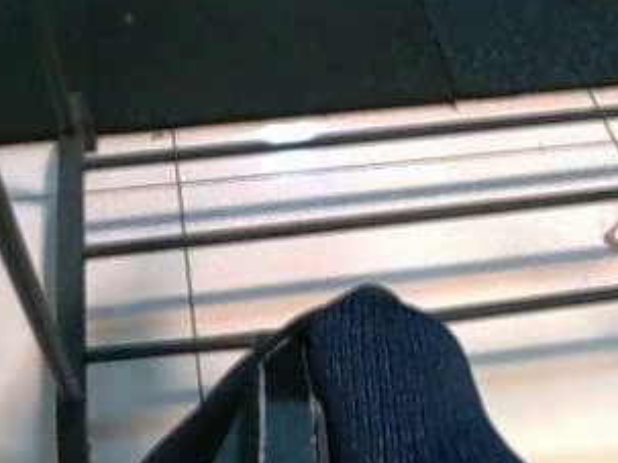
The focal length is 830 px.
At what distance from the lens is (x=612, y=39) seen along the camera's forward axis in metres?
1.167

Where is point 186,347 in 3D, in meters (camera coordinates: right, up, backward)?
(-0.119, -0.112, -0.798)

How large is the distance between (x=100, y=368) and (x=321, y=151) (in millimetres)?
375

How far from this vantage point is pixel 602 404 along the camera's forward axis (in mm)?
880

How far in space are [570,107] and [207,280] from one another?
0.535 m

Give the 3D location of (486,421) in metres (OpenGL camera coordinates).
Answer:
(0.019, -0.020, -0.090)

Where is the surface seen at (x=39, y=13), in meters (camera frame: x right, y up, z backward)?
(-0.244, 0.197, -0.729)

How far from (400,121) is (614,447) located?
0.458 m

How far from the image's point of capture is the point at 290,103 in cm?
107.0

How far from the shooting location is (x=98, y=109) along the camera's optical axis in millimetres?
1045

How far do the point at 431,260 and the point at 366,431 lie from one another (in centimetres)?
88.6

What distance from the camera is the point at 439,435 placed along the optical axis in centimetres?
8.3

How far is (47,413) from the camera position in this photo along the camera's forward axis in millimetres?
842

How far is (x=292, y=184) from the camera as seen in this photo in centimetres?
99.8

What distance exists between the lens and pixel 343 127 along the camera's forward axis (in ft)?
3.451

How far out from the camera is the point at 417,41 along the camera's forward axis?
1.145m

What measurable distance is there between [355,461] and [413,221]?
32.42 inches

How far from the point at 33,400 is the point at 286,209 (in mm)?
354
